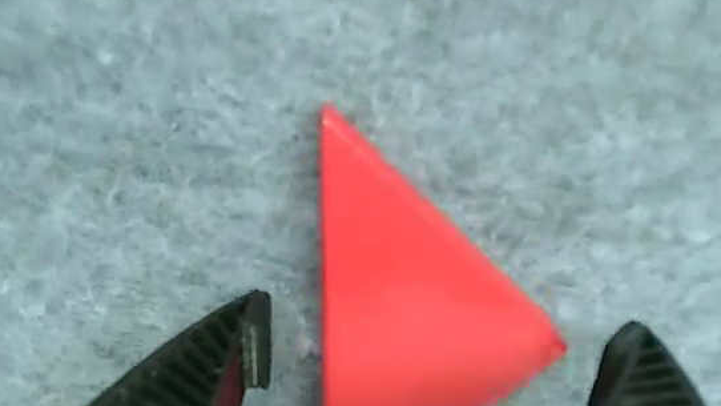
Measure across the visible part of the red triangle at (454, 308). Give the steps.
Physical size ≈ 4.0 cm
Endpoints: (323, 310), (537, 308)
Size in the image = √((537 - 323)² + (310 - 308)²) = 214 px
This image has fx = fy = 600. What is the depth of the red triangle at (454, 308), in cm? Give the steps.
Depth = focal length × physical size / size in the image = 600 × 4.0 / 214 = 11.2 cm
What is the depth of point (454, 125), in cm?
10.9
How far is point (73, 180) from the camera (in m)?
0.113
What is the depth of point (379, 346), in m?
0.111
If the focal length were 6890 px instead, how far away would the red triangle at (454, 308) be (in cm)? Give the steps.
Depth = focal length × physical size / size in the image = 6890 × 4.0 / 214 = 128.8 cm
